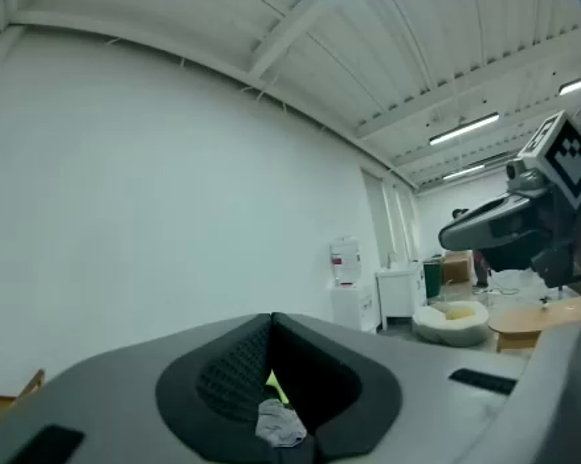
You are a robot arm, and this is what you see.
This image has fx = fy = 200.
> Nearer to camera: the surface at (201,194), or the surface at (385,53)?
The surface at (201,194)
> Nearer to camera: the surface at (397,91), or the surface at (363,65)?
The surface at (363,65)
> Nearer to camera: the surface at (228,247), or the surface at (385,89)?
The surface at (228,247)
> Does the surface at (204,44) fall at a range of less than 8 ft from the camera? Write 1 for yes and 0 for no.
1
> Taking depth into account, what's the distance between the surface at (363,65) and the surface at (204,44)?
Approximately 5 ft
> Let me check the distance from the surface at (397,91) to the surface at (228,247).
Approximately 9 ft
